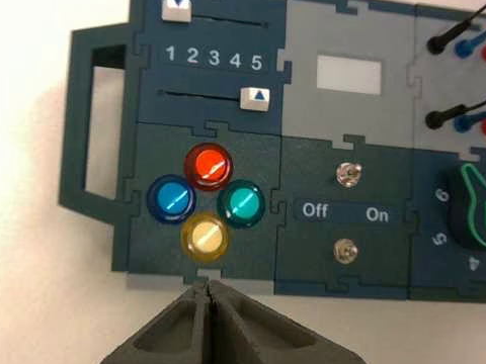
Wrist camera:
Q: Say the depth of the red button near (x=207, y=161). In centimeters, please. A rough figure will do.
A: It's roughly 29 centimeters from the lens.
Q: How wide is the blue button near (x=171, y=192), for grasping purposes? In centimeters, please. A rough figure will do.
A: Somewhere near 3 centimeters.
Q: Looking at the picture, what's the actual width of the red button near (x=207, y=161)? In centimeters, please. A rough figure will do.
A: Probably around 3 centimeters.
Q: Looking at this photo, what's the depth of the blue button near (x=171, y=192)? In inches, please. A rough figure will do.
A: Roughly 11 inches from the viewpoint.
